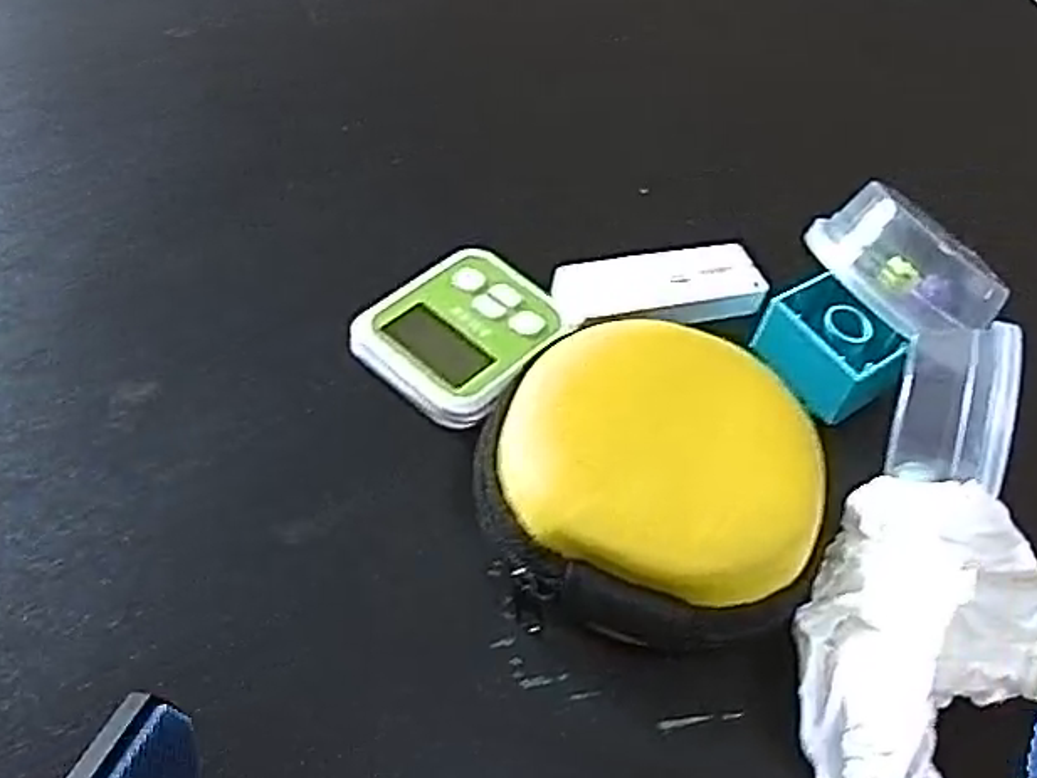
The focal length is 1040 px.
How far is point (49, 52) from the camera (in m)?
0.292
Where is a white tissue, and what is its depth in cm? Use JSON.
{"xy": [935, 604], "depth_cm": 19.8}
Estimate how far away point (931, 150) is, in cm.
37.1
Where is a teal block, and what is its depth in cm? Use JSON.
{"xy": [832, 353], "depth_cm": 25.1}
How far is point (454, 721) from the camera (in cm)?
19.4
